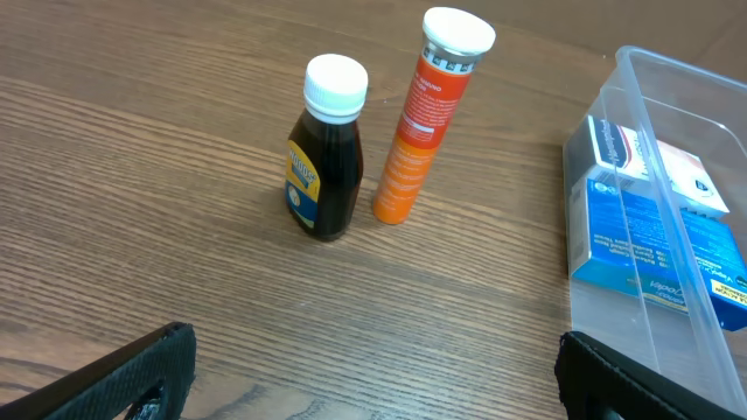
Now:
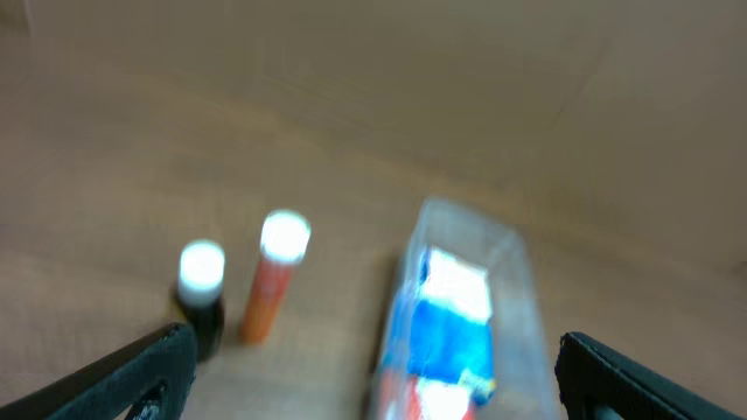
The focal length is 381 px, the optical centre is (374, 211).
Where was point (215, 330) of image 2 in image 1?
[352, 186]
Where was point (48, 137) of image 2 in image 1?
[156, 4]
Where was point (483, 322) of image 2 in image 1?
[719, 220]
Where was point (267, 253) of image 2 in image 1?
[435, 48]
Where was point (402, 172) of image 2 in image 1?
[553, 50]
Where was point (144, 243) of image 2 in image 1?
[257, 107]
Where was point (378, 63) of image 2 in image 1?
out of view
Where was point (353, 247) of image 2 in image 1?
[503, 127]
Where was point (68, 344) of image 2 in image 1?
[181, 204]
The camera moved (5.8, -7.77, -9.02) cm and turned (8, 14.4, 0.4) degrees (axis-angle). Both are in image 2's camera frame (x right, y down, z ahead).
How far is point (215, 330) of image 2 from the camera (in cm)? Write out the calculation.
Same point in image 1: (352, 186)
Lens distortion: small
Corrected for the turn = (352, 186) rotated by (-8, -14.4, -0.4) degrees = (252, 240)
Shift in y = 240 − 330 = -90 px
Pixels from centre = 240 − 211 = 29 px
Depth = (focal length × move down − pixels from centre × move ahead) ÷ shift = (381 × (-7.77) − 29 × (-9.02)) ÷ (-90) = (-2960.37 − (-261.58)) ÷ (-90) = -2698.79 ÷ (-90) = 30.0 cm
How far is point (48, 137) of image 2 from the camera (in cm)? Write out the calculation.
Same point in image 1: (156, 4)
Lens distortion: small
Corrected for the turn = (156, 4) rotated by (-8, -14.4, -0.4) degrees = (26, 38)
Shift in y = 38 − 137 = -99 px
Pixels from centre = 38 − 211 = -173 px
Depth = (focal length × move down − pixels from centre × move ahead) ÷ shift = (381 × (-7.77) − (-173) × (-9.02)) ÷ (-99) = (-2960.37 − 1560.46) ÷ (-99) = -4520.83 ÷ (-99) = 45.7 cm
